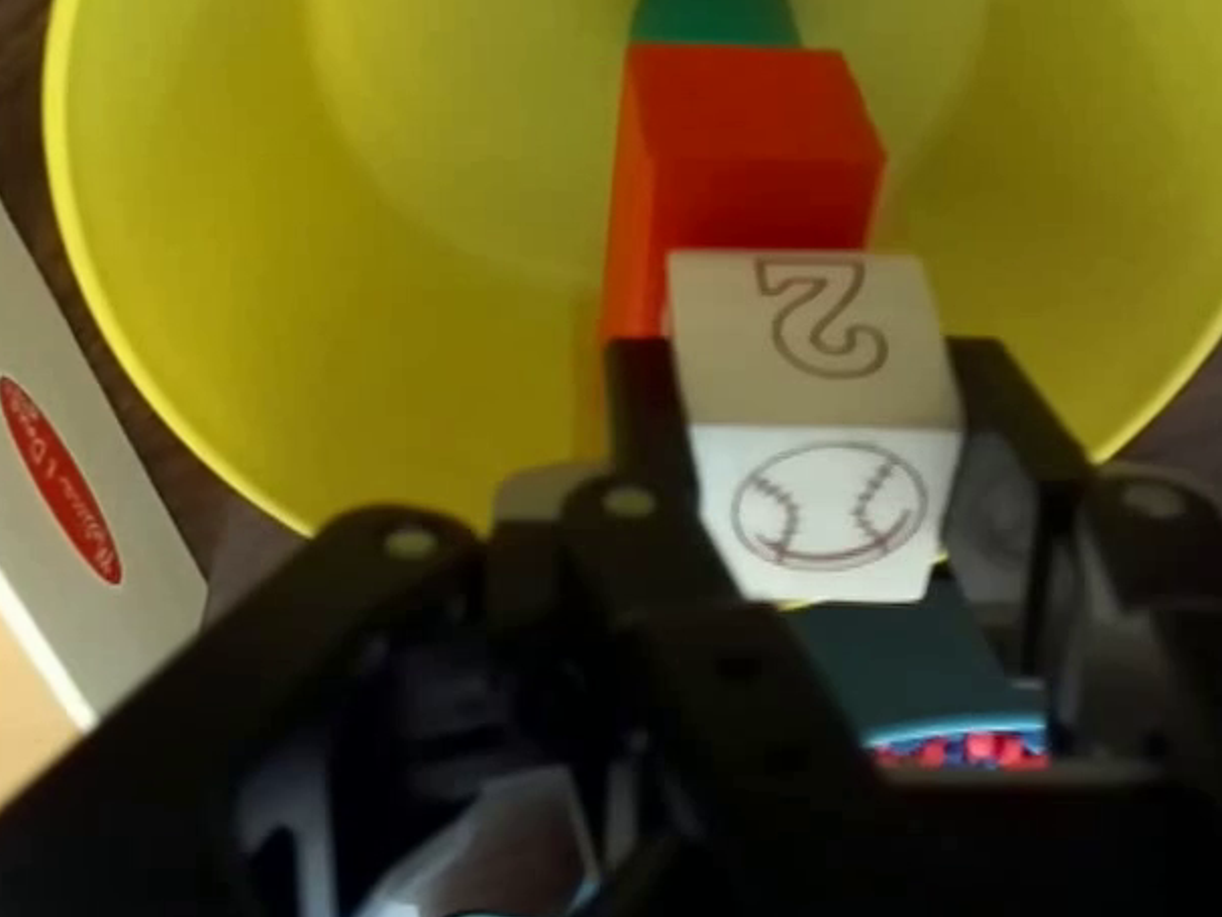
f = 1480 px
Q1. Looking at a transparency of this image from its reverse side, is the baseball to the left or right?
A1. Left.

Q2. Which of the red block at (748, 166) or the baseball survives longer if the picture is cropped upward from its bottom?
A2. The red block.

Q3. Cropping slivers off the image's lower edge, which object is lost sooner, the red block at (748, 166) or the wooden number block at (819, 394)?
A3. The wooden number block.

